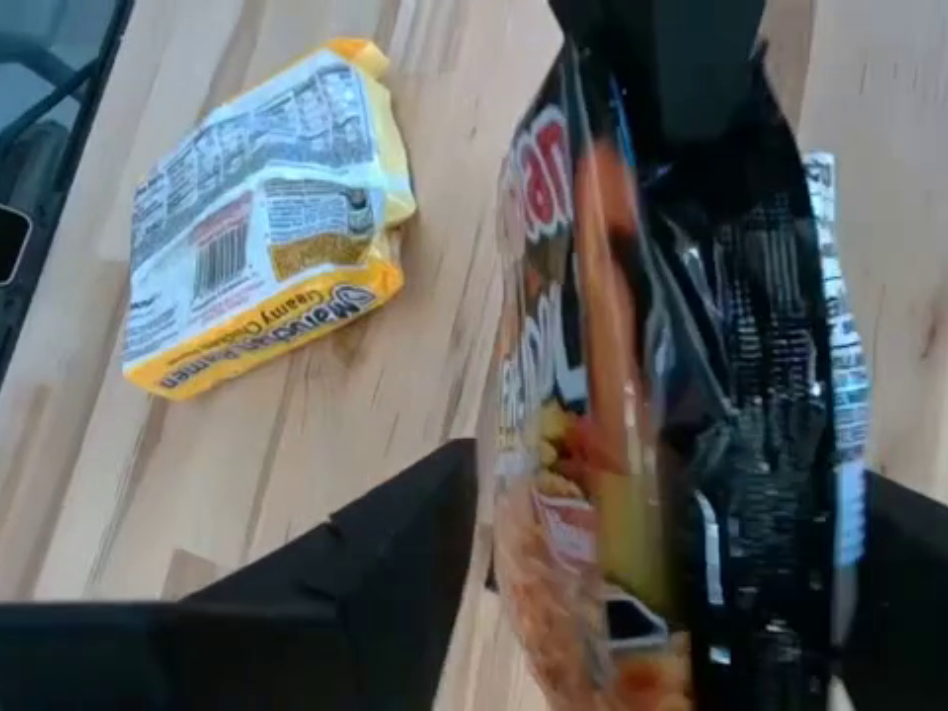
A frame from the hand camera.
Query: Can you tell me the distance from the gripper's fingers to the dark packet?
Result: 3.6 centimeters
